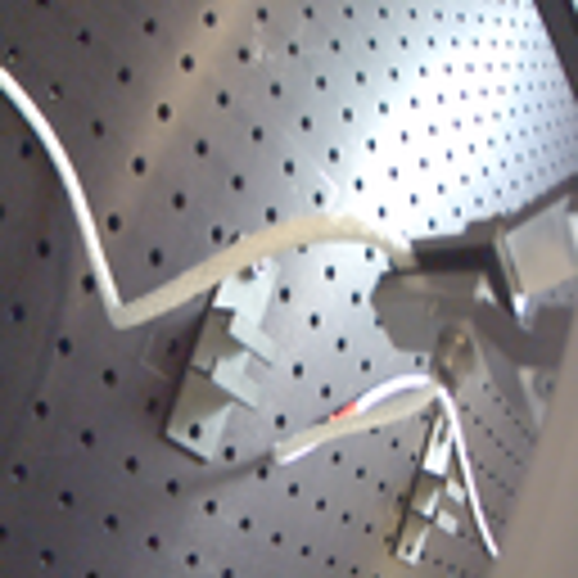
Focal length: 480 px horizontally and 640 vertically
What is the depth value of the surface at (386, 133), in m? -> 0.317 metres
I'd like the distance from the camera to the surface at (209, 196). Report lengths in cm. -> 24.2 centimetres
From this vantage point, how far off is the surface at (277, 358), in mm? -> 270 millimetres
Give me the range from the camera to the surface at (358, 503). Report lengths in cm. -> 31.1 centimetres
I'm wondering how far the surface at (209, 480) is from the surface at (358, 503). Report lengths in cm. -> 11.6 centimetres
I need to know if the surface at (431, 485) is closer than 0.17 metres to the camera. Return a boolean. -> false
